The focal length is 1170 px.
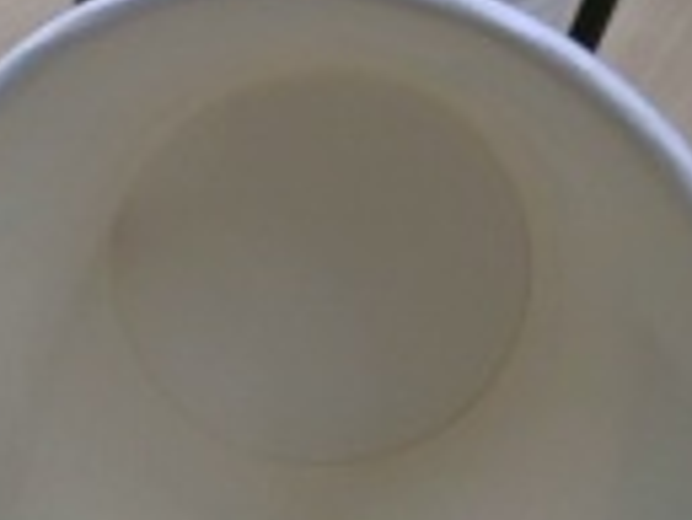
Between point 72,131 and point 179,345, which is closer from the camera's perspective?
point 72,131

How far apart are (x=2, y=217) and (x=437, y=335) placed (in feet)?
0.165

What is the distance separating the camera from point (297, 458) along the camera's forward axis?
12.5 centimetres

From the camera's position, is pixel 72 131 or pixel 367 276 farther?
pixel 367 276

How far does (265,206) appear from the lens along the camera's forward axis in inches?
4.47

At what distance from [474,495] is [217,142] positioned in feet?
0.133

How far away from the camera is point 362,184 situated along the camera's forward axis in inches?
4.40

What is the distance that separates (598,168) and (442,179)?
1.08 inches

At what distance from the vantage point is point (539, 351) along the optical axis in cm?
11.4

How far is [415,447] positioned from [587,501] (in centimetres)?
2.9

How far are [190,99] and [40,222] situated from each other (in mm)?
17

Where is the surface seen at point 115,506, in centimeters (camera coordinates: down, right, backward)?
(2.3, -2.1, -10.4)

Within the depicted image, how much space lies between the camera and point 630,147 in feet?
0.255

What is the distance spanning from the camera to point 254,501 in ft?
0.374

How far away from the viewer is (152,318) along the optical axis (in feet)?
0.393

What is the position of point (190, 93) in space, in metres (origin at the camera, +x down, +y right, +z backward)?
(-0.014, -0.013, -0.099)

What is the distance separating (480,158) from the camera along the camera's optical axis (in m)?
0.111

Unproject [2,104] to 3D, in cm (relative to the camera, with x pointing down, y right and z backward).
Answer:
(-1.0, -2.2, -7.4)

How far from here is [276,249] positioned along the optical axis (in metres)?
0.116

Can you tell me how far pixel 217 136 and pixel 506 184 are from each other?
1.07 inches

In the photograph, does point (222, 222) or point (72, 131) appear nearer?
point (72, 131)
